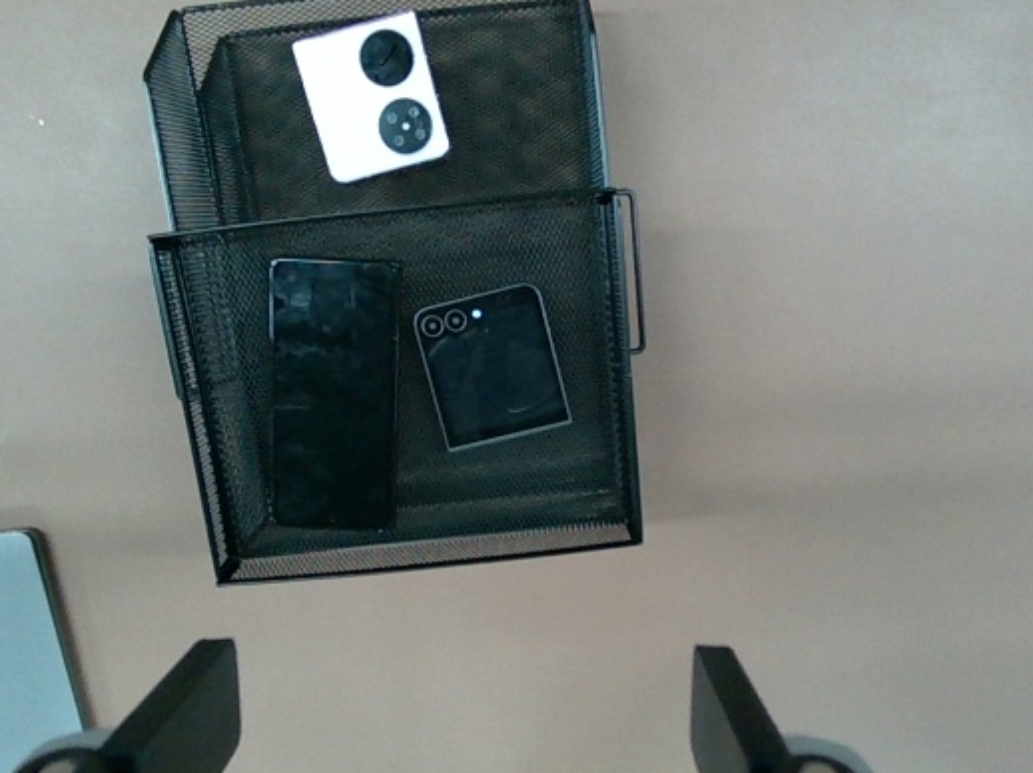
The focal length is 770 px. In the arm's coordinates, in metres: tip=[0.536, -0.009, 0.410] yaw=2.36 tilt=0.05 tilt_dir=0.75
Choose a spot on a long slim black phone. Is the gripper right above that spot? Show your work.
Long slim black phone: pixel (334, 309)
Going straight down, the gripper lands at: (500, 408)
Error right in the picture ≈ -0.092 m
Error up in the picture ≈ 0.057 m
Picture right, in the arm's axes = (cos(yaw), sin(yaw)) = (cos(2.36), sin(2.36)) = (-0.710, 0.704)
Picture up, in the arm's axes = (-sin(yaw), cos(yaw)) = (-0.704, -0.710)
Move = error right * picture right + error up * picture up = -0.092 * (-0.710, 0.704) + 0.057 * (-0.704, -0.710) = (0.025, -0.105) m
New position = tip + move = (0.536, -0.009) + (0.025, -0.105) = (0.561, -0.114) m
Length of the move = sqrt(0.025^2 + (-0.105)^2) = 0.108 m
Lined up (within 0.02 m)? 0.108 >= 0.02, so no
